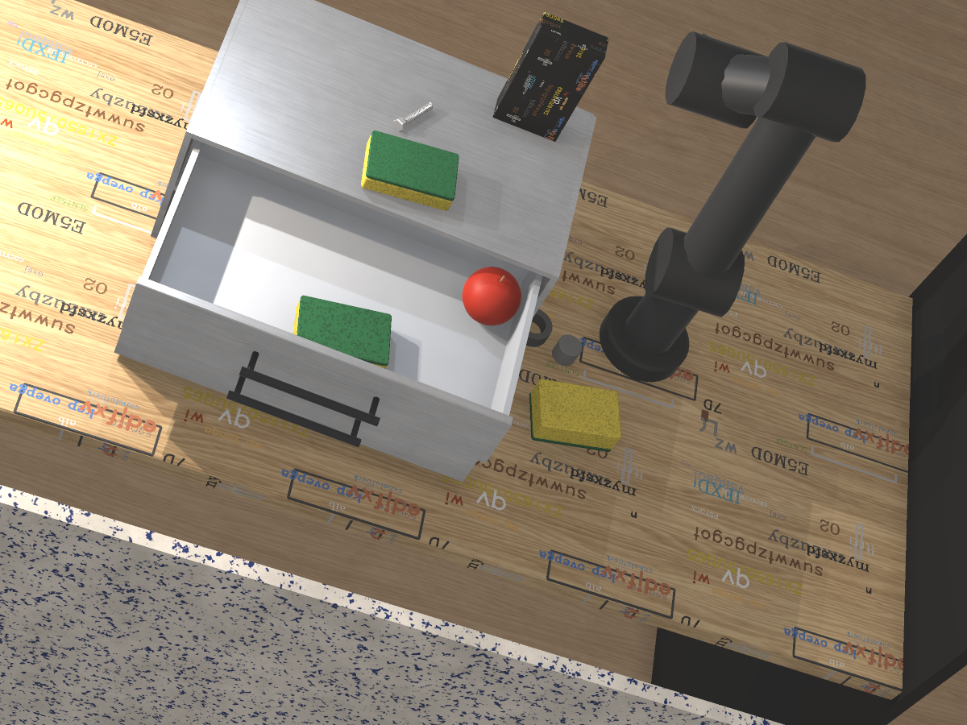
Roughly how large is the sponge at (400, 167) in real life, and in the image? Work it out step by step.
Real size ~ 11.4 cm
Endpoints: (365, 158), (455, 183)
Apparent size = sqrt((455 - 365)**2 + (183 - 158)**2) = 93 px
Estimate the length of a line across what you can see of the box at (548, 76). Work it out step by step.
Real size ~ 9.2 cm
Endpoints: (518, 60), (582, 94)
Apparent size = sqrt((582 - 518)**2 + (94 - 60)**2) = 72 px
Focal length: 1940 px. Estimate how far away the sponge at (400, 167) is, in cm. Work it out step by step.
Distance = focal length * real size / apparent size = 1940 * 11.4 / 93 = 237.8 cm
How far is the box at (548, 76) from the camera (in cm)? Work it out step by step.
Distance = focal length * real size / apparent size = 1940 * 9.2 / 72 = 247.9 cm
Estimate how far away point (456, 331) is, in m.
2.409
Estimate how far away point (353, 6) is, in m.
4.079
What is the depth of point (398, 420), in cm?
228.8
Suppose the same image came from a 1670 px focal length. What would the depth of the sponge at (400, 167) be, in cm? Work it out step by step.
Distance = focal length * real size / apparent size = 1670 * 11.4 / 93 = 204.7 cm
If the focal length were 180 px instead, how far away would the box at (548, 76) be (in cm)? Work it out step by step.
Distance = focal length * real size / apparent size = 180 * 9.2 / 72 = 23.0 cm
